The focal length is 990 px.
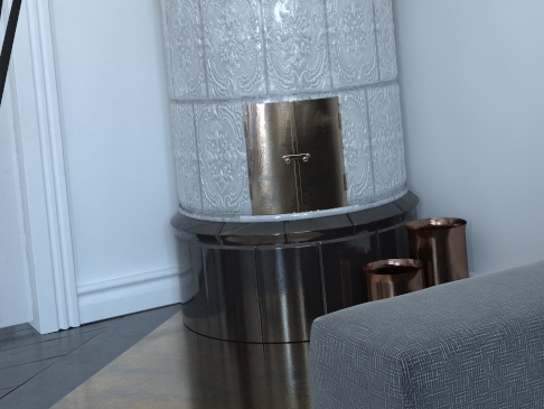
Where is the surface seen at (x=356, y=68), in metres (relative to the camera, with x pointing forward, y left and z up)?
(2.75, -0.24, 0.38)

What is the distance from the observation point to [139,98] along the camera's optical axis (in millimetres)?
3195

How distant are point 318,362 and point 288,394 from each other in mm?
1132

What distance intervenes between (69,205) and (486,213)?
128 centimetres

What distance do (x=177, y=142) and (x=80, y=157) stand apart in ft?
1.21

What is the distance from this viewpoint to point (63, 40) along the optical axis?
306 cm

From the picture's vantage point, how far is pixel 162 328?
3039 millimetres

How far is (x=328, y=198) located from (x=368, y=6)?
0.56 meters

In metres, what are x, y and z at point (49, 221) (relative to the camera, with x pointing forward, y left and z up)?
(3.09, 0.68, -0.05)

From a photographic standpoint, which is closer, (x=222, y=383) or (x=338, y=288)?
(x=222, y=383)

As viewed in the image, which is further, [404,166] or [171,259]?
[171,259]

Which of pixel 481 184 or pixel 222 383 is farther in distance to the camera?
pixel 481 184

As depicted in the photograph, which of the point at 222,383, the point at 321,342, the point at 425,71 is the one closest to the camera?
the point at 321,342

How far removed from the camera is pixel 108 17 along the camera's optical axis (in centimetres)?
312

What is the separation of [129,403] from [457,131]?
1175 millimetres

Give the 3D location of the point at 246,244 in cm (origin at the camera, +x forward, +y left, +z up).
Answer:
(277, 7, -11)

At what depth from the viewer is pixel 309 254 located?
9.01 feet

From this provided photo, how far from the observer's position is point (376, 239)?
9.22 feet

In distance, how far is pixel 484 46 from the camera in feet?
8.74

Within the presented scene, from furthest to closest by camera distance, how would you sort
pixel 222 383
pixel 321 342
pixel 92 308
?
pixel 92 308 → pixel 222 383 → pixel 321 342

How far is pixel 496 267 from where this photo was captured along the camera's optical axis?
2.79 meters

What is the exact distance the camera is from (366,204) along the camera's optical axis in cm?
281

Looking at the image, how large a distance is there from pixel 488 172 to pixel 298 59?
62 centimetres
